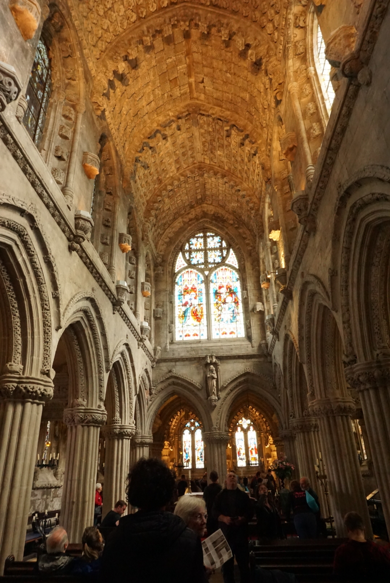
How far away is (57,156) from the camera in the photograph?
949 cm

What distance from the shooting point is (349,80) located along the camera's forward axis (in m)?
5.81

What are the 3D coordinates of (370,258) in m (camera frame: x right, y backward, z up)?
(2.79, -6.51, 0.52)

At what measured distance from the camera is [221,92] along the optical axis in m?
14.9

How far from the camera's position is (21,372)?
6.95 meters

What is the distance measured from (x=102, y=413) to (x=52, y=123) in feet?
23.1

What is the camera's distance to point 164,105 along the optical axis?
15031 mm

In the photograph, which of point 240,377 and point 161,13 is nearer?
point 161,13

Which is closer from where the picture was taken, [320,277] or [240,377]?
[320,277]

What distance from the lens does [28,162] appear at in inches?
271

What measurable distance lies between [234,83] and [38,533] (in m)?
14.6

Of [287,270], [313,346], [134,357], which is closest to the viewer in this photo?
[313,346]

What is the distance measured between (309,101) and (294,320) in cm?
565

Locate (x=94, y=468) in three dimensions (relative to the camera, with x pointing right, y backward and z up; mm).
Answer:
(-2411, -9797, -4240)

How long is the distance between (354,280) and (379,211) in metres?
1.39

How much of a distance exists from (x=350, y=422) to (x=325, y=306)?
2.72 m

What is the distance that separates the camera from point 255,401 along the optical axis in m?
22.0

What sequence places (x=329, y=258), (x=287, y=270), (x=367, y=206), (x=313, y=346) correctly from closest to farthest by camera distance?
(x=367, y=206), (x=329, y=258), (x=313, y=346), (x=287, y=270)

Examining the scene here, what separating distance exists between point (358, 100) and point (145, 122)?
10618 mm

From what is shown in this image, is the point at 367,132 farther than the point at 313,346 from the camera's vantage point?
No

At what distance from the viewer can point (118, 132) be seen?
539 inches

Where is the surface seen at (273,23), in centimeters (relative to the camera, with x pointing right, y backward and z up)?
(218, -1144, 748)

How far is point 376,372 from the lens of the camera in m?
6.44
